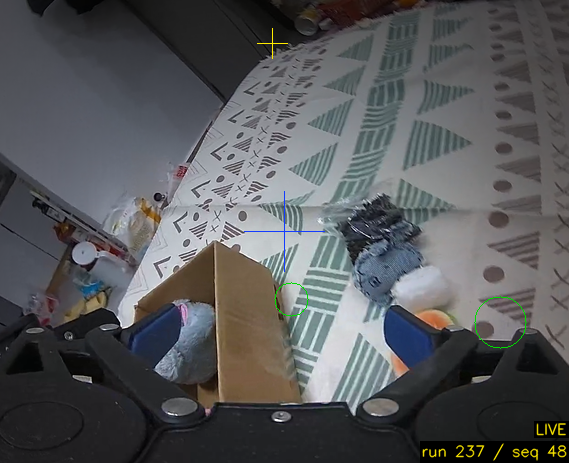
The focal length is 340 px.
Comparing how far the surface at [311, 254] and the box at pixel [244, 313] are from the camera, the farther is the surface at [311, 254].
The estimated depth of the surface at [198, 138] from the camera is 1638 mm.
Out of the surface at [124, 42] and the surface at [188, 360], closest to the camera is the surface at [188, 360].
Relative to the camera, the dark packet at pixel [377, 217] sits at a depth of 289 mm.
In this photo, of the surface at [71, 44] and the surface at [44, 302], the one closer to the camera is the surface at [71, 44].
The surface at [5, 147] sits 978 mm from the camera.
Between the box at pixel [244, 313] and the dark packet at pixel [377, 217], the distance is 140 mm.
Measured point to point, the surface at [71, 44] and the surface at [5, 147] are 520 mm apart.
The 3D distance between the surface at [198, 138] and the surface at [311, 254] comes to 1438 mm.
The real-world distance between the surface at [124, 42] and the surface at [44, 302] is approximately 1784 mm.
